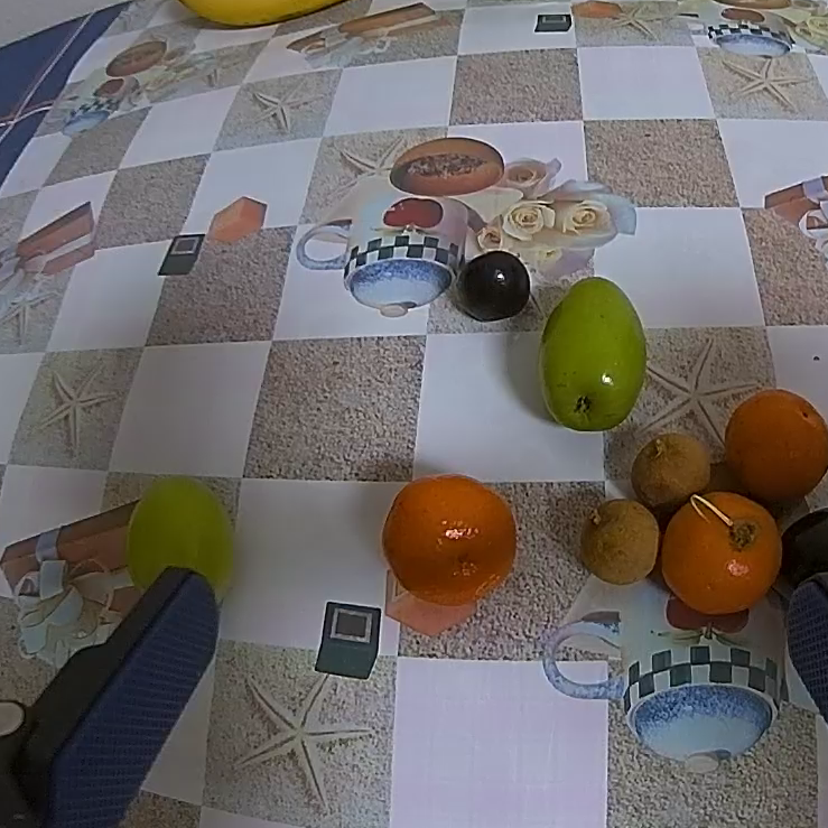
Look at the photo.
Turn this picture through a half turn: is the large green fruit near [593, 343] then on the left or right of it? Left
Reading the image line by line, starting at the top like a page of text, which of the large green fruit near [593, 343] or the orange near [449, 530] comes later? The orange
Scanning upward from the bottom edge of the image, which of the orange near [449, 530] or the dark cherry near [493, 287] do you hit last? The dark cherry
